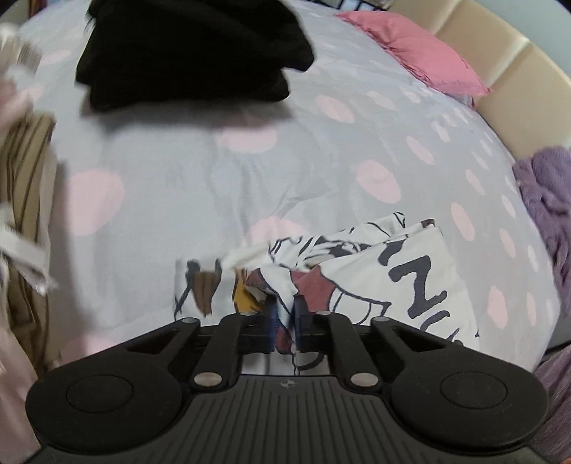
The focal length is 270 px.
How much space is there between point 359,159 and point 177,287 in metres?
0.281

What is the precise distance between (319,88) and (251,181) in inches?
10.83

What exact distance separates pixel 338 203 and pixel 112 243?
221 mm

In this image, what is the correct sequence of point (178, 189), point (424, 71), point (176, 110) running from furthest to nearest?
point (424, 71) > point (176, 110) > point (178, 189)

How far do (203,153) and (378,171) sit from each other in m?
0.225

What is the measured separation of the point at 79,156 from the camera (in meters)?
0.198

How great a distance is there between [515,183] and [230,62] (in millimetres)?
937

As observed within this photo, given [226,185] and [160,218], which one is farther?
[226,185]

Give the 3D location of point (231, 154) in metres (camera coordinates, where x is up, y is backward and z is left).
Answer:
(0.087, -0.262, 0.059)

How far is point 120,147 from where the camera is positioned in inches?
8.65

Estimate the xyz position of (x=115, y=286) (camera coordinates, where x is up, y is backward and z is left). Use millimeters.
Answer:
(-35, -165, 128)

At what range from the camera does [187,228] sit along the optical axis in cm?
20.8

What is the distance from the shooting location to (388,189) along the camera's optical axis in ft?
1.073

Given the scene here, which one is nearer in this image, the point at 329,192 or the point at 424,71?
the point at 329,192

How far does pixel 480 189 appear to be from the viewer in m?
0.473

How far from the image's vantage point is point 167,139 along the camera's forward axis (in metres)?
0.244

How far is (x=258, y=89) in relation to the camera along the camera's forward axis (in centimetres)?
28.1

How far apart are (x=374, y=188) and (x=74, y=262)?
1.069 feet

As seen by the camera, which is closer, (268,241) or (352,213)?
(268,241)

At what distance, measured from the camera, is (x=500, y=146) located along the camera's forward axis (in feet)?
2.655

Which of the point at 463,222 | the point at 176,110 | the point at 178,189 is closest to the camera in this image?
the point at 178,189

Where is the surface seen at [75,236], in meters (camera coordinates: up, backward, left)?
(0.001, -0.167, 0.174)

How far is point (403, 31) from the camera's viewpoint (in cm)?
82.4
